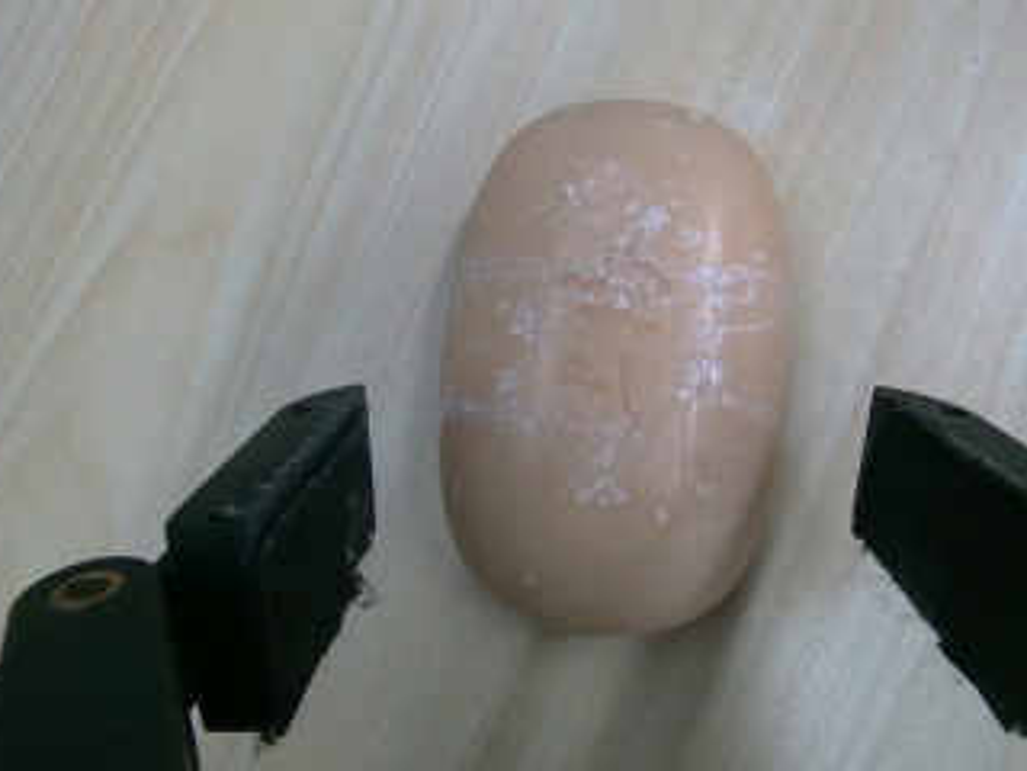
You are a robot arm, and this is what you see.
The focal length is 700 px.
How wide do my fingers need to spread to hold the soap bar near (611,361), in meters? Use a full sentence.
The soap bar near (611,361) is roughly 0.057 meters across.

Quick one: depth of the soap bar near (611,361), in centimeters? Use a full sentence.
The distance between the lens and the soap bar near (611,361) is 11.0 centimeters.

